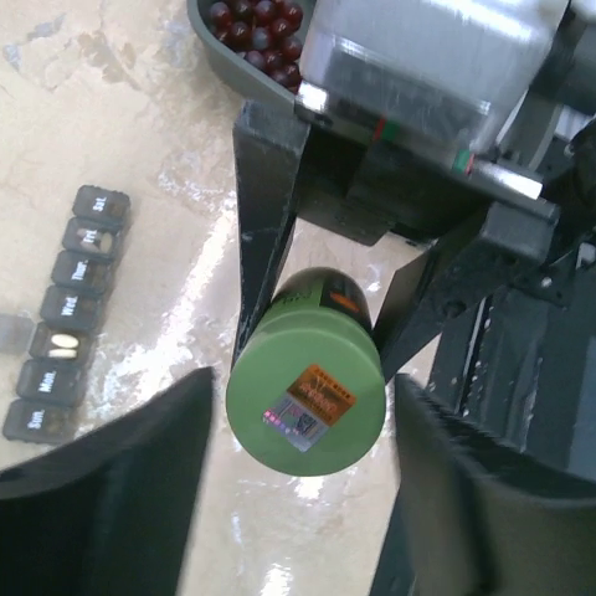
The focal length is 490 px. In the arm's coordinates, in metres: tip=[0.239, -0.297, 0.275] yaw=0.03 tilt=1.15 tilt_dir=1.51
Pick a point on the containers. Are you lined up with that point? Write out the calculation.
Containers: pixel (67, 317)
Going straight down, the gripper lands at: (301, 381)
Error right in the image ≈ -0.139 m
Error up in the image ≈ 0.073 m
Image right, in the arm's axes = (cos(yaw), sin(yaw)) = (cos(0.03), sin(0.03)) = (1.000, 0.030)
Image up, in the arm's axes = (-sin(yaw), cos(yaw)) = (-0.030, 1.000)
Move = error right × image right + error up × image up = -0.139 × (1.000, 0.030) + 0.073 × (-0.030, 1.000) = (-0.141, 0.069) m
Goal = tip + move = (0.239, -0.297) + (-0.141, 0.069) = (0.098, -0.228) m
Distance to move = √((-0.141)² + 0.069²) = 0.157 m
Lined up (within 0.02 m)? 0.157 ≥ 0.02, so no
